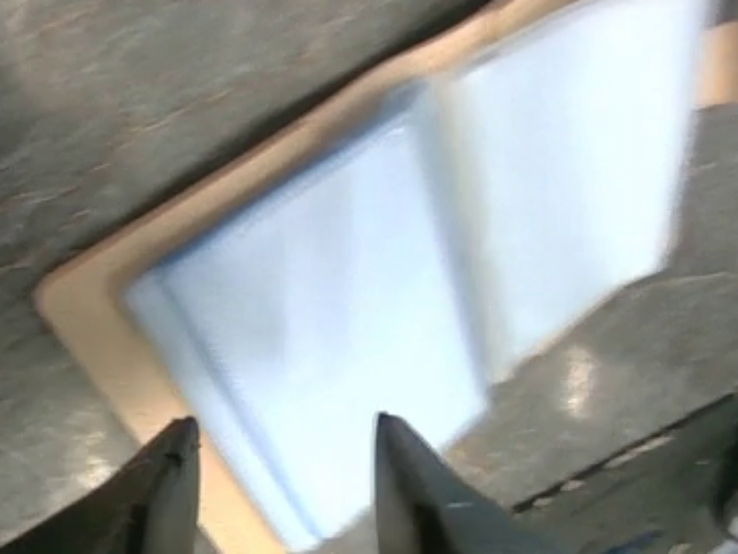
How far do you reckon point (x=223, y=238) is from point (x=647, y=418) in cm? Round it. Answer in a sentence.
The real-world distance between point (x=223, y=238) and point (x=647, y=418) is approximately 22 centimetres.
Please tell me the depth of point (x=205, y=450) as seen from the camera. (Unit: cm) Round it. Tell me briefly.
The z-distance from the camera to point (x=205, y=450) is 17 centimetres.
nearer the camera? point (x=356, y=27) or point (x=205, y=5)
Answer in a sentence.
In this photo, of point (x=356, y=27) and point (x=205, y=5), the one closer to the camera is point (x=205, y=5).
